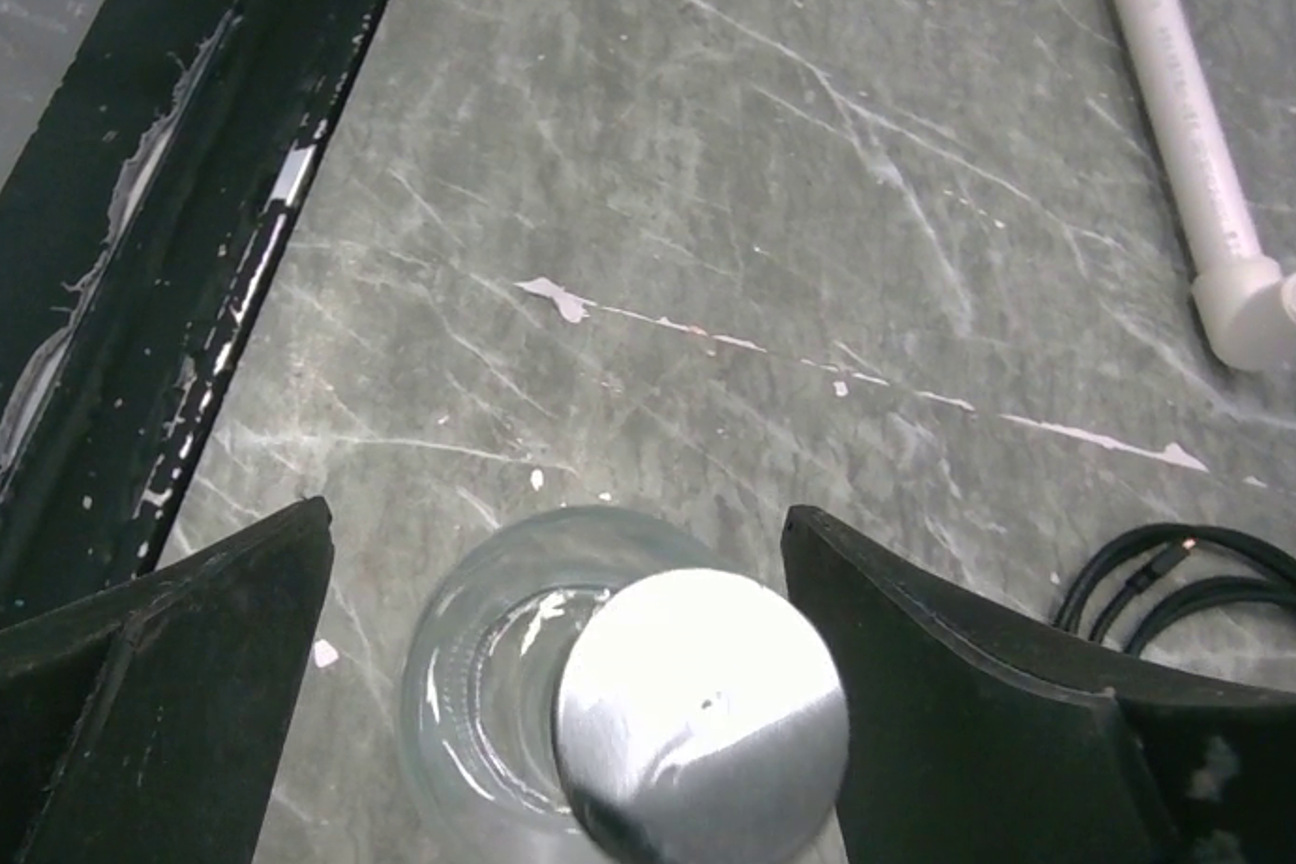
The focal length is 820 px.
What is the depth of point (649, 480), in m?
0.344
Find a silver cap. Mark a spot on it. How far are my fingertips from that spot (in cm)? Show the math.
Where the fingertips would meet: at (551, 528), depth ≈ 14.9 cm
Silver cap: at (698, 718), depth ≈ 8.6 cm
Ahead = object depth - fingertip depth = 8.6 - 14.9 = -6.3 cm
Right of the fingertips ≈ 1.8 cm
Down from the fingertips ≈ 1.2 cm
Distance = √(ahead² + right² + down²) = √((-6.3)² + 1.8² + 1.2²) = 6.7 cm
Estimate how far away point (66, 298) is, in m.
0.336
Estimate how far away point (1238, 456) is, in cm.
37.7
